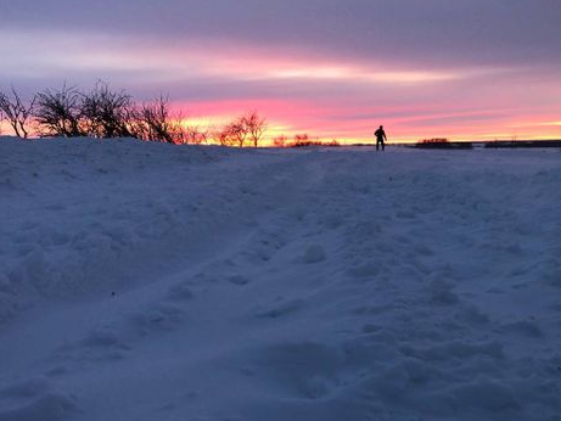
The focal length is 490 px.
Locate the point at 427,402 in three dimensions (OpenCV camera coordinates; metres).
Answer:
(1.01, 1.32, 3.30)

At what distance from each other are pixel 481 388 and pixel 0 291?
485cm

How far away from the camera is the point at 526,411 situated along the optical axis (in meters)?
3.21

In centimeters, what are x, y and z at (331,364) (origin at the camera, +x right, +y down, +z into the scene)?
(41, 122, 385)

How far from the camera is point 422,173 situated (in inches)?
617

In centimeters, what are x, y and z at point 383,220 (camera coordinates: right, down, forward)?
(193, 19, 909)

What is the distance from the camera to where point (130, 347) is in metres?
4.48

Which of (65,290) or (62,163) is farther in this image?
(62,163)

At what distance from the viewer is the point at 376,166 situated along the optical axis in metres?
20.1

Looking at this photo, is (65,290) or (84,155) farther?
(84,155)

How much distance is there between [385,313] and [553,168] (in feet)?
41.7

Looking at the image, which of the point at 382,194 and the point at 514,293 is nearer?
the point at 514,293

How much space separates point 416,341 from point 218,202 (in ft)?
25.1

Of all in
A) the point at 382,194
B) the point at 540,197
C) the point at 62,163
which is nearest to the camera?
the point at 540,197

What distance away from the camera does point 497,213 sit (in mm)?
9346

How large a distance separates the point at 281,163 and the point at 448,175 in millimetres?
9805

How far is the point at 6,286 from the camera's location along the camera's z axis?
5.57m

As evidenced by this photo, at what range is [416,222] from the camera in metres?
9.22

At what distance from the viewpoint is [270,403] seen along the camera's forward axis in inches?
132

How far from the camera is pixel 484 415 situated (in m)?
3.20

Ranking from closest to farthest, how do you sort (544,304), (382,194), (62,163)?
1. (544,304)
2. (382,194)
3. (62,163)

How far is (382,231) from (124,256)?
404 centimetres

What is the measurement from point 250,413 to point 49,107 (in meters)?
37.8
